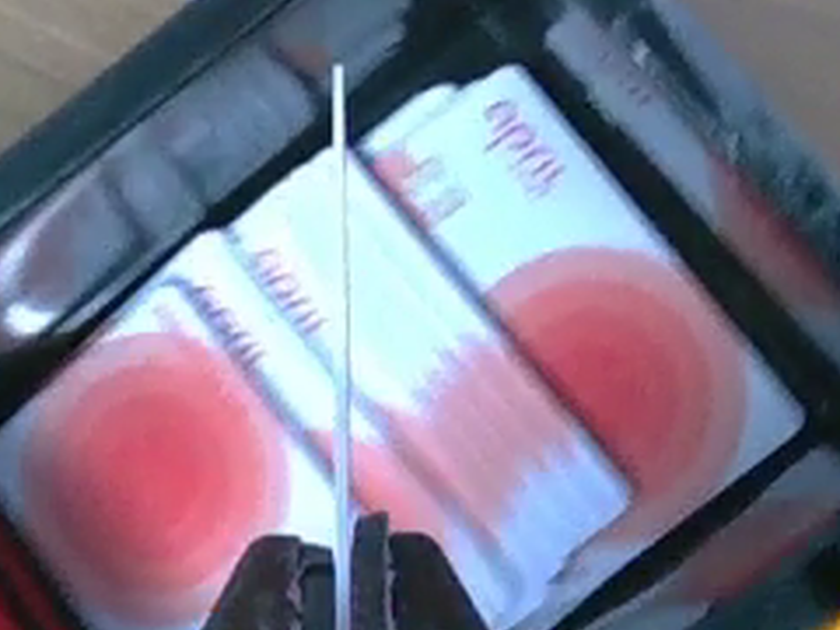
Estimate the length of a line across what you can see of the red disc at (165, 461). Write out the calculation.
Real size ≈ 5.0 cm
Opposite edges: (58, 569), (243, 384)
Size in pixels = √((243 - 58)² + (569 - 384)²) = 262 px
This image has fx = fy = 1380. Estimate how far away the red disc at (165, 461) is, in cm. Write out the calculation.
Depth = focal length · real size / size in pixels = 1380 · 5.0 / 262 = 26.3 cm
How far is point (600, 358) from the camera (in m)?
0.25
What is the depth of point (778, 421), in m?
0.24
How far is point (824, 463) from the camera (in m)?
0.23
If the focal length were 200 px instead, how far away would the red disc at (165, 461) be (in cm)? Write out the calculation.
Depth = focal length · real size / size in pixels = 200 · 5.0 / 262 = 3.8 cm
